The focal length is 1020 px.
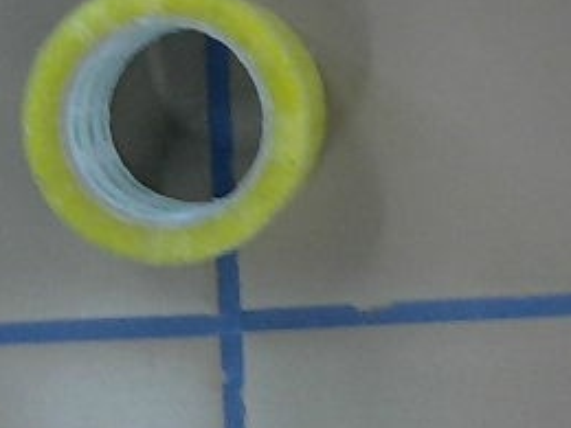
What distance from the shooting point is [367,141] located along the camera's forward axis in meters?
0.484

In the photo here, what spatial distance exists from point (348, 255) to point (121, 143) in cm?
11.9

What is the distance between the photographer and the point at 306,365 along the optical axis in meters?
0.508

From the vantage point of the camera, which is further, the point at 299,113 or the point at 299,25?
the point at 299,25

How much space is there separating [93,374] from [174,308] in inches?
2.02

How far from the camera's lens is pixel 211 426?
0.519 metres

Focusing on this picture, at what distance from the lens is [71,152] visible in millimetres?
421

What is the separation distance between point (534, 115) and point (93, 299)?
229mm

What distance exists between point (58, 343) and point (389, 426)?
6.51 inches

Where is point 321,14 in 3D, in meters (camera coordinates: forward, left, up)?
(0.475, -0.017, 0.094)

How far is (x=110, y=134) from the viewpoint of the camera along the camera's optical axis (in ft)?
1.578

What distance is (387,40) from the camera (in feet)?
1.554

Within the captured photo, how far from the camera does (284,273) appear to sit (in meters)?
0.501

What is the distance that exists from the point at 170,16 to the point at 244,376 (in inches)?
7.55

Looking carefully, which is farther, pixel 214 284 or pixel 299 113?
pixel 214 284

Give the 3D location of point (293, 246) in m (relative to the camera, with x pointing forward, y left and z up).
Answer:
(0.498, -0.004, -0.016)

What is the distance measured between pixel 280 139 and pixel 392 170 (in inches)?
3.82

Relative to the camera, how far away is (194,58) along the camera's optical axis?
479mm

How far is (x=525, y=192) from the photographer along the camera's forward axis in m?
0.481

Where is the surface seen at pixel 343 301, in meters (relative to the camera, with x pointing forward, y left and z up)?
(0.500, -0.028, -0.042)
